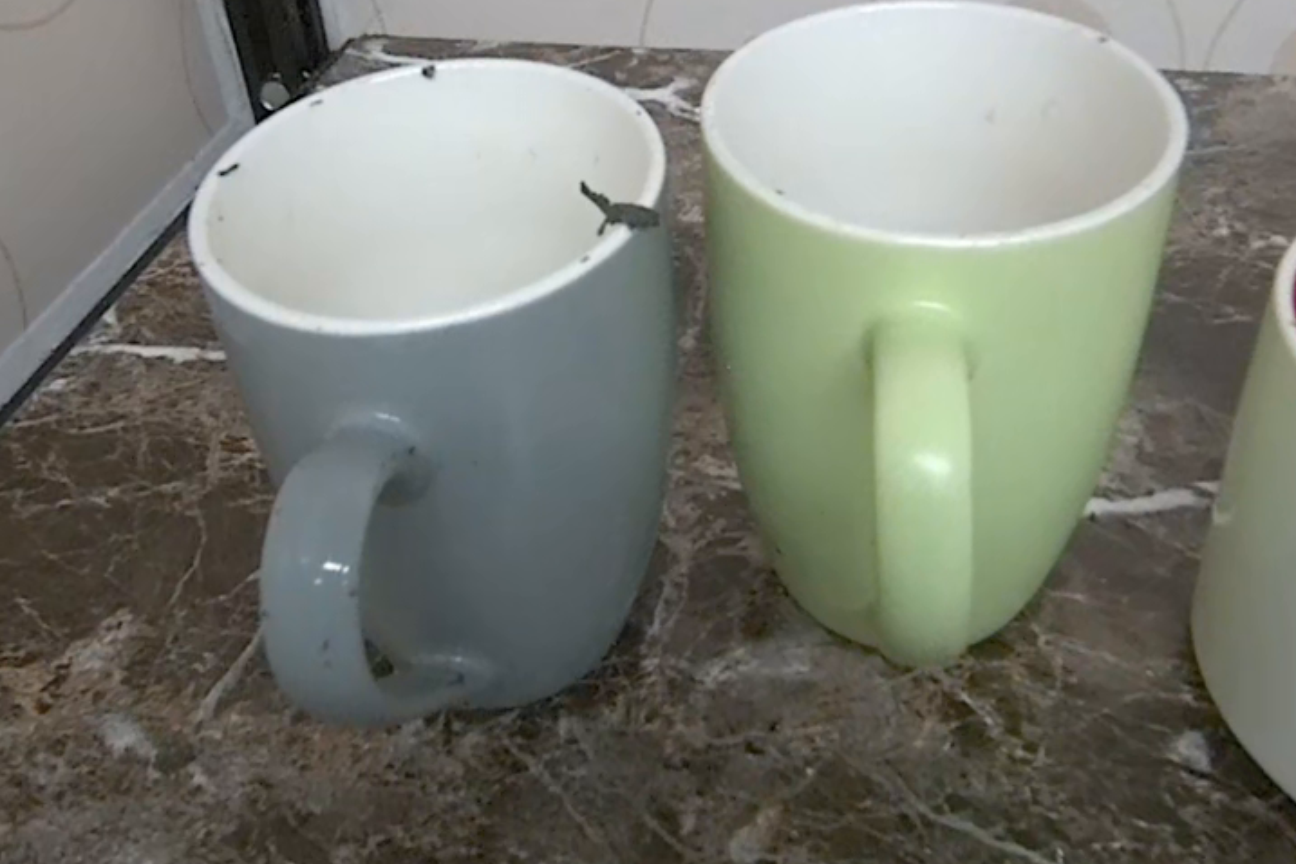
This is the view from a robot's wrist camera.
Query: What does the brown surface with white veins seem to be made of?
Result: Marble or marble-look stone
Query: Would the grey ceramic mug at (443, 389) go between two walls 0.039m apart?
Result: No
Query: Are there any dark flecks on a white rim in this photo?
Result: Yes, there are
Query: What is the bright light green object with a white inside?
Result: A mug
